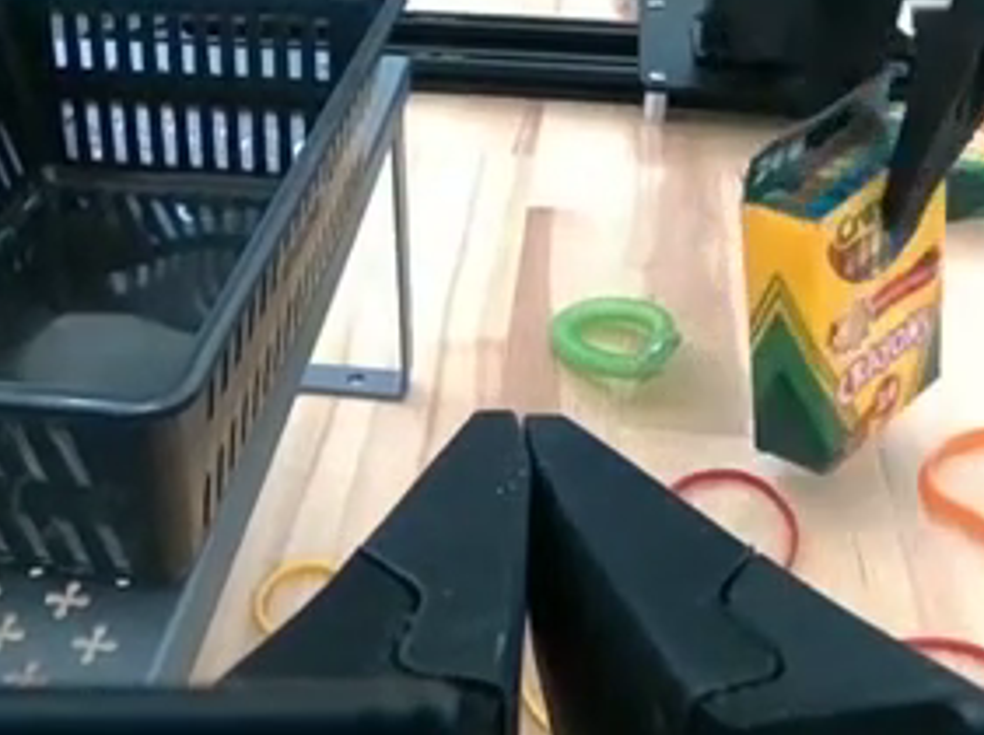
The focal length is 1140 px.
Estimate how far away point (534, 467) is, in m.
0.09
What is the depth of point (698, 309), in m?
0.48
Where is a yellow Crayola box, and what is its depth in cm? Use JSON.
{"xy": [845, 299], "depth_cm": 34.5}
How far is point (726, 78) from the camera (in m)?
0.62
